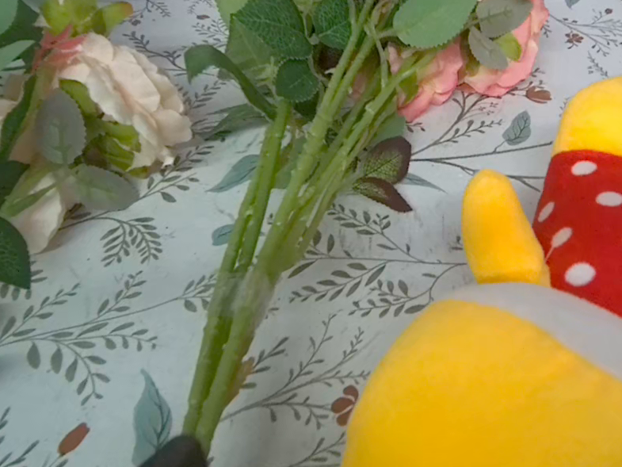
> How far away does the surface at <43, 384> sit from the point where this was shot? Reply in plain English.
The distance between the lens and the surface at <43, 384> is 23.7 centimetres.
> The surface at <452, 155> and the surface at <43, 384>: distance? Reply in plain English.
distance from the surface at <452, 155> to the surface at <43, 384> is roughly 19.1 centimetres
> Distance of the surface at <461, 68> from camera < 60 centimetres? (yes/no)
yes
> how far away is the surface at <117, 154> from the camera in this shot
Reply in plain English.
Looking through the camera, the surface at <117, 154> is about 27.8 centimetres away.
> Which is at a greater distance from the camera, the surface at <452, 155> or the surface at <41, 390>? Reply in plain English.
Of the surface at <452, 155> and the surface at <41, 390>, the one farther from the camera is the surface at <452, 155>.
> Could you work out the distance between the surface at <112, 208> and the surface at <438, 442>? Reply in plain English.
A straight line from the surface at <112, 208> to the surface at <438, 442> would be 21.9 centimetres long.
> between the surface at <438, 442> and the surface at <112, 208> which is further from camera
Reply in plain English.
As for the surface at <438, 442> and the surface at <112, 208>, the farther away is the surface at <112, 208>.
